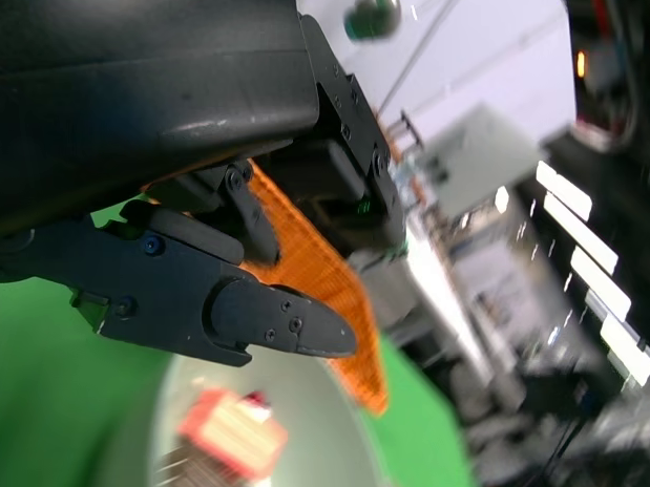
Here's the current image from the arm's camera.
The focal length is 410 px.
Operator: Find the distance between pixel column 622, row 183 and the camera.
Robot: 466.7 cm or so.
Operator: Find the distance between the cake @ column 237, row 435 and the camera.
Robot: 28.0 cm or so.
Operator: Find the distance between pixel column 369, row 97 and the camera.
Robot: 195.6 cm or so.
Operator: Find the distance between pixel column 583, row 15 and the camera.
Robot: 381.2 cm or so.
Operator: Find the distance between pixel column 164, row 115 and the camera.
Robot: 6.7 cm or so.
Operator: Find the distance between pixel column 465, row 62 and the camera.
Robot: 183.0 cm or so.
